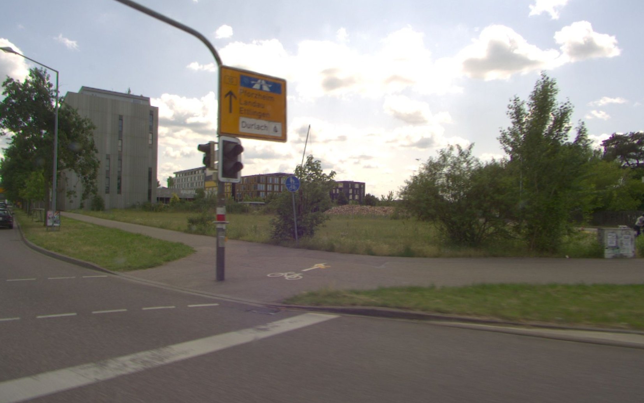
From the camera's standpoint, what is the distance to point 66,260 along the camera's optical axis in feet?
37.3

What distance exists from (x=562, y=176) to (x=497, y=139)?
2645mm

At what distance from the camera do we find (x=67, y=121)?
2660cm

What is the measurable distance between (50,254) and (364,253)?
10786mm

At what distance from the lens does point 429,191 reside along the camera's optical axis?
1374 cm

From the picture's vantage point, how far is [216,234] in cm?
1999

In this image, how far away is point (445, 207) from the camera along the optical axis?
1463 cm

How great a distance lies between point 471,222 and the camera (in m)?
14.5

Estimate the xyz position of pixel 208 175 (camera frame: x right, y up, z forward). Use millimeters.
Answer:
(-2868, 641, 9552)

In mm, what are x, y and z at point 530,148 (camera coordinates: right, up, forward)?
(7673, 1893, 14312)

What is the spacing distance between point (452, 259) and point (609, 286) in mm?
4493

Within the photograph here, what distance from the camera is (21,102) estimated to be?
25.3m

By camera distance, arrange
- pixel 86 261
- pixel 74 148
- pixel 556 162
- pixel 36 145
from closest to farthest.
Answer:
pixel 86 261, pixel 556 162, pixel 36 145, pixel 74 148

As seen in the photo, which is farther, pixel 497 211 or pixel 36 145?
pixel 36 145

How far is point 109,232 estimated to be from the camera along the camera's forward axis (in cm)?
2157

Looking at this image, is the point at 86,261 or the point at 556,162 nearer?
the point at 86,261

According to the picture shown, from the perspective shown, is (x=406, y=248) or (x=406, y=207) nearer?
(x=406, y=248)

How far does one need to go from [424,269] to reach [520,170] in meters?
6.32

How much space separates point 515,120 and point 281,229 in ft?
33.6

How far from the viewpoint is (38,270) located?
9.38 metres

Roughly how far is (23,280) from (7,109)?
22.7 m

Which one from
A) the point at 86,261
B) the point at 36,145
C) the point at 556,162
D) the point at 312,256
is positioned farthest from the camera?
the point at 36,145

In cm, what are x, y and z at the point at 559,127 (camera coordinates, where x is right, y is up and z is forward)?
(867, 260, 1420)
